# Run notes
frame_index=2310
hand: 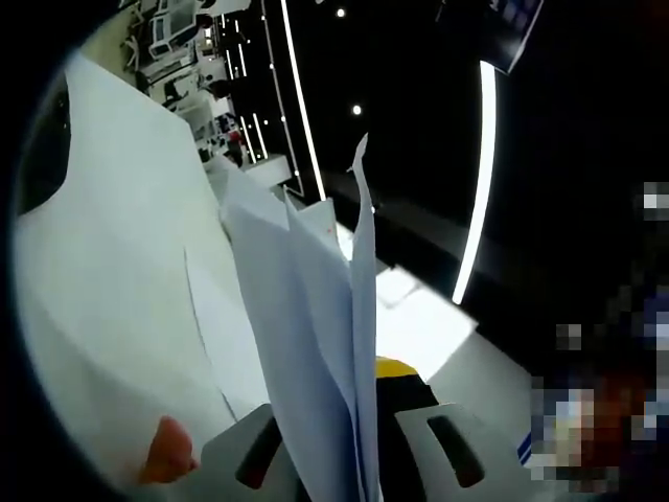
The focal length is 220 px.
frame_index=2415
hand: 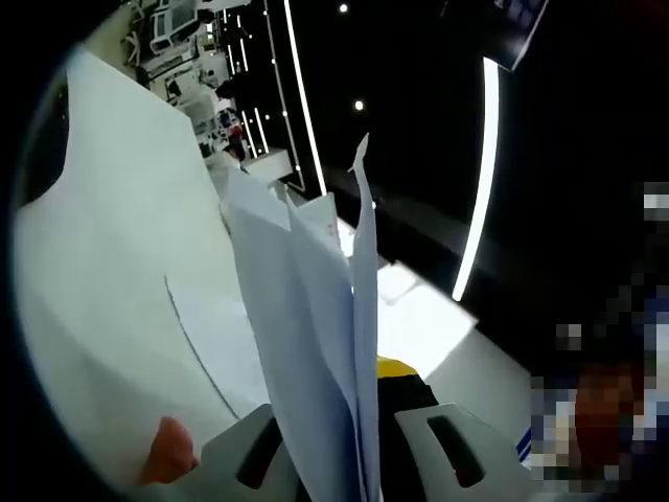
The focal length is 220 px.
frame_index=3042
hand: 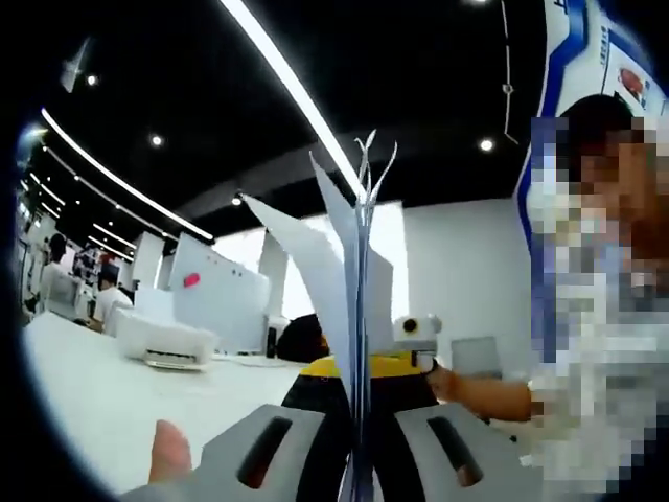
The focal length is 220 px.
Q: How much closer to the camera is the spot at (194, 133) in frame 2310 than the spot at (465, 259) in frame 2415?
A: 76 cm
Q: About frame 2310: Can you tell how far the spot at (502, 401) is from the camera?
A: 173 cm
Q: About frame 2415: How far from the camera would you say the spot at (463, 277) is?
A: 243 cm
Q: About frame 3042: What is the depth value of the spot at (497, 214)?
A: 243 cm
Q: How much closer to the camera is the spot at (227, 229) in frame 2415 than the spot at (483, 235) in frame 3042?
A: 172 cm
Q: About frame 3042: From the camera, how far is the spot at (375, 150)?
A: 239 cm
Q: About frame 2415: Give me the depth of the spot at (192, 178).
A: 38 cm
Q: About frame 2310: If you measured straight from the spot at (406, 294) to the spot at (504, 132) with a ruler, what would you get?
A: 270 cm
